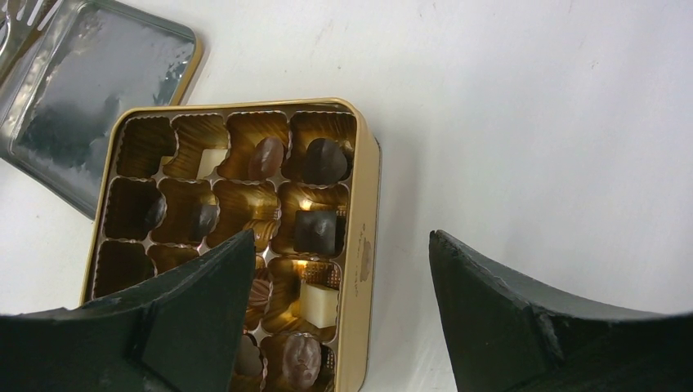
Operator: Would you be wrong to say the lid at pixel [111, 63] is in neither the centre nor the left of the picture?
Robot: Yes
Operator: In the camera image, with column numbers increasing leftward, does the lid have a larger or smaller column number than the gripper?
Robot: Larger
